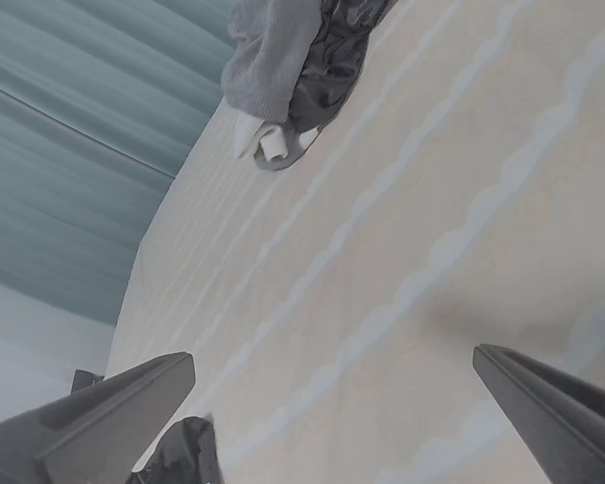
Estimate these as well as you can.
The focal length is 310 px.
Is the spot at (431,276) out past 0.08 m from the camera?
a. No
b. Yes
b
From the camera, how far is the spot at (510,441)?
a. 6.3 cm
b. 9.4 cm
b
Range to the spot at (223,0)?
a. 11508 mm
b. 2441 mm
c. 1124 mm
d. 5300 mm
c
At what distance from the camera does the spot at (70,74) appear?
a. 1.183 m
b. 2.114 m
a
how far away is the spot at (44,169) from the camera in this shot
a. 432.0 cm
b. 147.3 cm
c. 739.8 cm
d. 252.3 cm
b
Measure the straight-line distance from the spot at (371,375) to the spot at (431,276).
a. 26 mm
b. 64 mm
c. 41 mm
b
